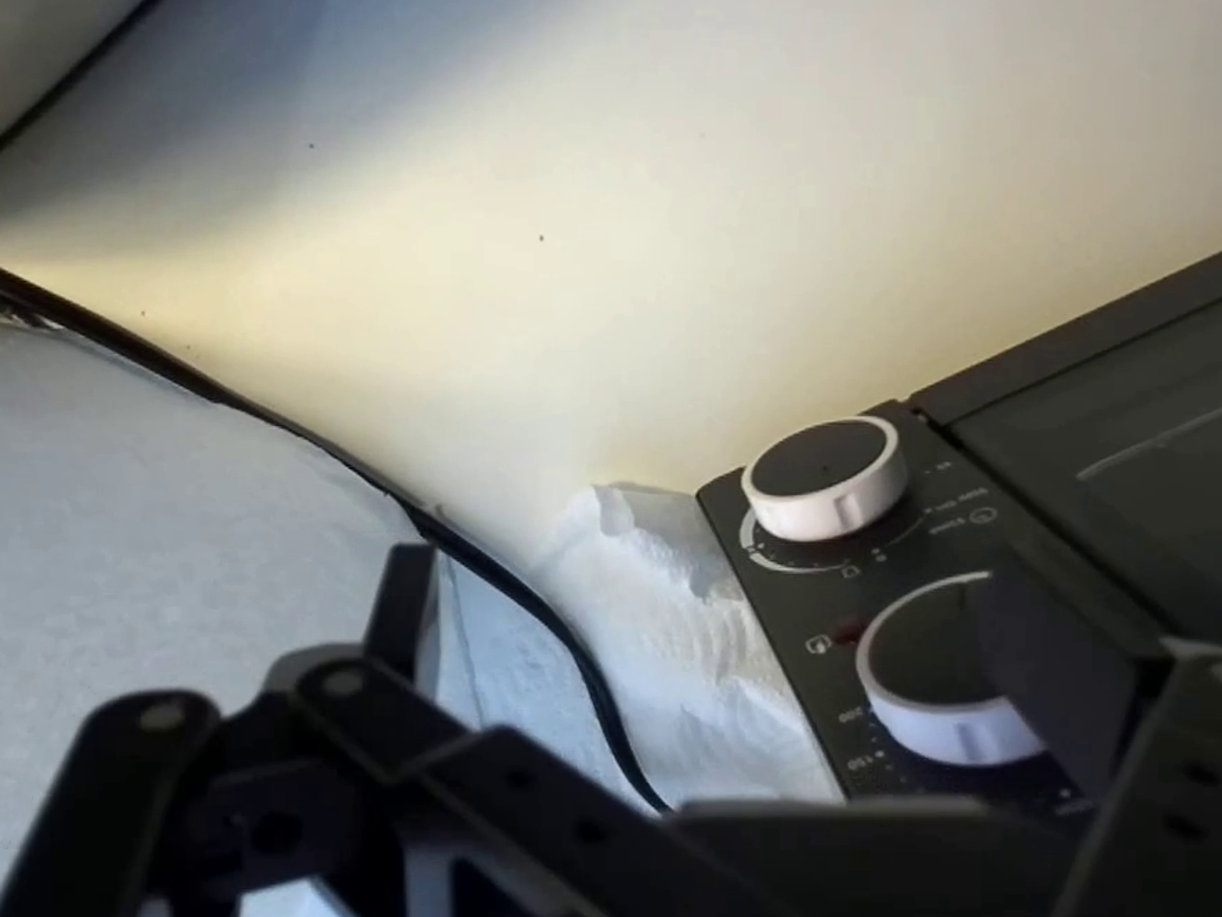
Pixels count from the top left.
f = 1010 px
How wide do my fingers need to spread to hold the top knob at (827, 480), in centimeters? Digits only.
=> 3.9
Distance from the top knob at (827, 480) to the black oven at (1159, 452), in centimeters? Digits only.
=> 8.1
